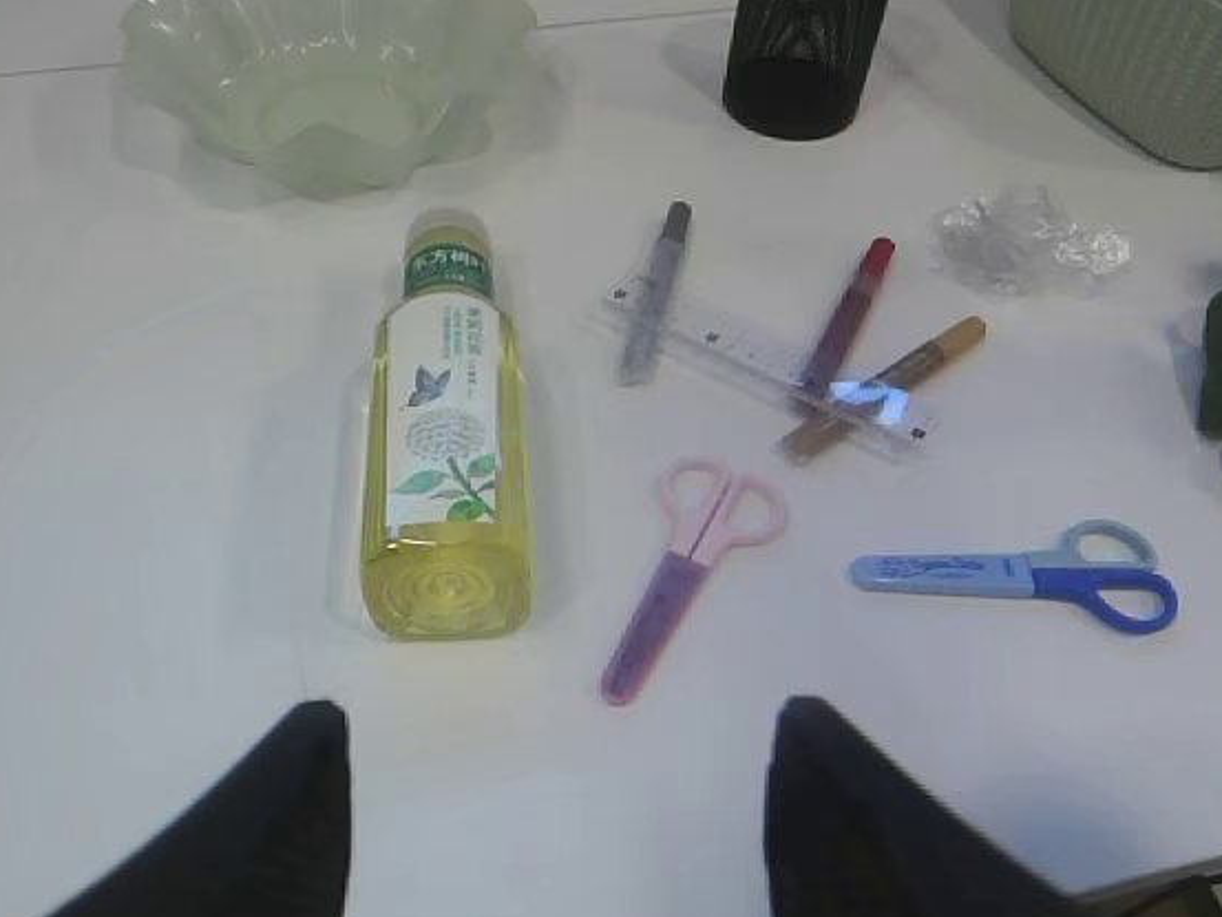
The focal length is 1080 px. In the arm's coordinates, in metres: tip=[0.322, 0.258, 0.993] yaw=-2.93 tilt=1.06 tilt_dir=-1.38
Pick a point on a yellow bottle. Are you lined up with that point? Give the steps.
Yellow bottle: at (445, 573)
Spot straight below the gripper: below the image
Offset right in the image ≈ -0.025 m
Offset up in the image ≈ 0.164 m
Image right, in the arm's axes = (cos(yaw), sin(yaw)) = (cos(-2.93), sin(-2.93)) = (-0.978, -0.210)
Image up, in the arm's axes = (-sin(yaw), cos(yaw)) = (0.210, -0.978)
Move = offset right * image right + offset up * image up = -0.025 * (-0.978, -0.210) + 0.164 * (0.210, -0.978) = (0.059, -0.155) m
Target = tip + move = (0.322, 0.258) + (0.059, -0.155) = (0.381, 0.103) m
Distance to move = sqrt(0.059^2 + (-0.155)^2) = 0.166 m
Lined up (within 0.02 m)? 0.166 >= 0.02, so no
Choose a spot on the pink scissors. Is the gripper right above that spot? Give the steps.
Pink scissors: at (706, 533)
Spot straight below the gripper: below the image
Offset right in the image ≈ 0.076 m
Offset up in the image ≈ 0.218 m
Image right, in the arm's axes = (cos(yaw), sin(yaw)) = (cos(-2.93), sin(-2.93)) = (-0.978, -0.210)
Image up, in the arm's axes = (-sin(yaw), cos(yaw)) = (0.210, -0.978)
Move = offset right * image right + offset up * image up = 0.076 * (-0.978, -0.210) + 0.218 * (0.210, -0.978) = (-0.029, -0.229) m
Target = tip + move = (0.322, 0.258) + (-0.029, -0.229) = (0.293, 0.029) m
Distance to move = sqrt((-0.029)^2 + (-0.229)^2) = 0.231 m
Lined up (within 0.02 m)? 0.231 >= 0.02, so no
